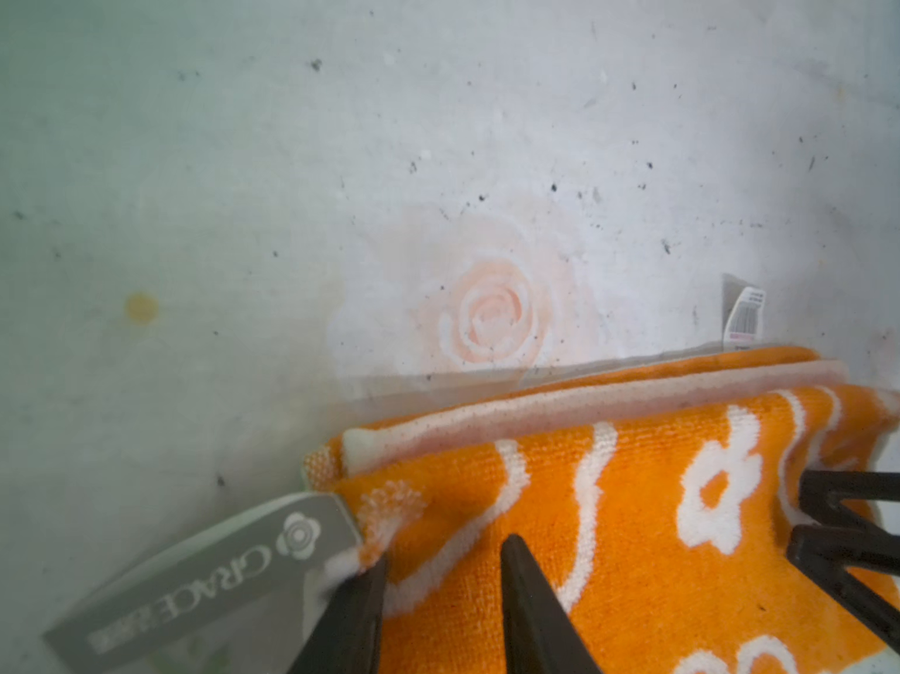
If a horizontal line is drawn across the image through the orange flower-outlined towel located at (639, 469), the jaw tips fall below it.
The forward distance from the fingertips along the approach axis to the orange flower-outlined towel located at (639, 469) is 0.027m.
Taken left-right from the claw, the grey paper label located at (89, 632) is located 0.069m left.
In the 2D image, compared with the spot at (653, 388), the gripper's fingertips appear lower.
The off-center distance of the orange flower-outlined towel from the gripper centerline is 0.060m right.
